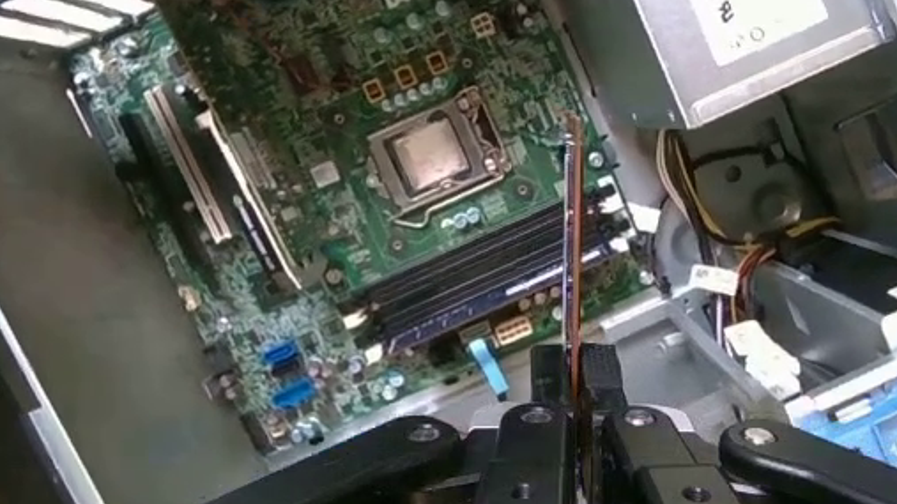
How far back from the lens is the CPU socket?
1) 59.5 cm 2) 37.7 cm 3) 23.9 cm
2

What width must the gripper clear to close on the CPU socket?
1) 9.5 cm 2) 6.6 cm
2

